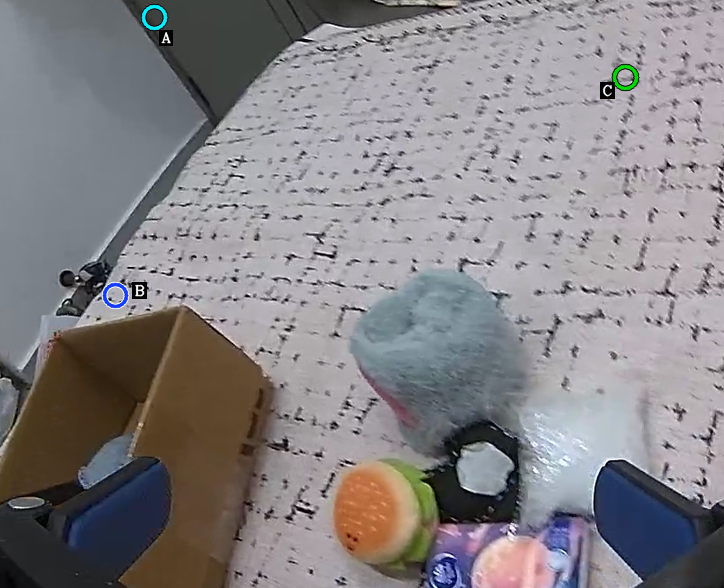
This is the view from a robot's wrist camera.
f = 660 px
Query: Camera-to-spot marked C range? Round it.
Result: 48 cm
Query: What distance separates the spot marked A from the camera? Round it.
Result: 166 cm
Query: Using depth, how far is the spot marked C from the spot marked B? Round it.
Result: 52 cm
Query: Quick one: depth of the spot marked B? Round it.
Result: 65 cm
